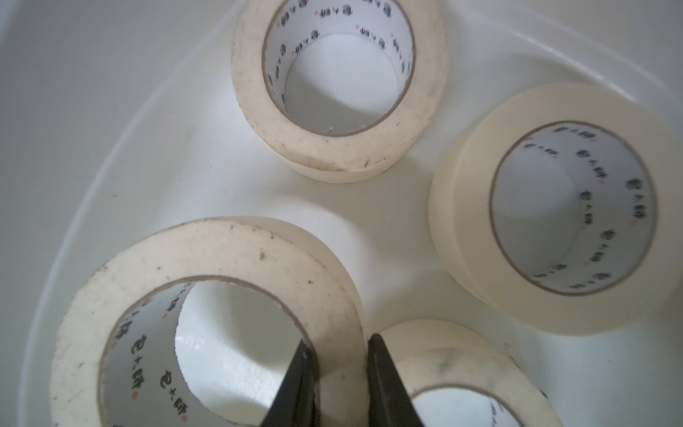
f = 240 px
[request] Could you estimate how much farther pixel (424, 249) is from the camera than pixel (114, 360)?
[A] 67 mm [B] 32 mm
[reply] [A] 67 mm
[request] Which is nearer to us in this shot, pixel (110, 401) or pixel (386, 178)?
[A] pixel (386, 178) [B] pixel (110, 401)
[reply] [B] pixel (110, 401)
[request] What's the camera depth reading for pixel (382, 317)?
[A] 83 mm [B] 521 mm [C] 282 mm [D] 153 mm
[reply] [D] 153 mm
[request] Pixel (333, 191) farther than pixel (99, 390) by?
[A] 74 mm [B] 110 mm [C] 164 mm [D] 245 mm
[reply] [A] 74 mm
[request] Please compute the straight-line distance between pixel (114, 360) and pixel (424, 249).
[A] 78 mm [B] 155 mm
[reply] [B] 155 mm
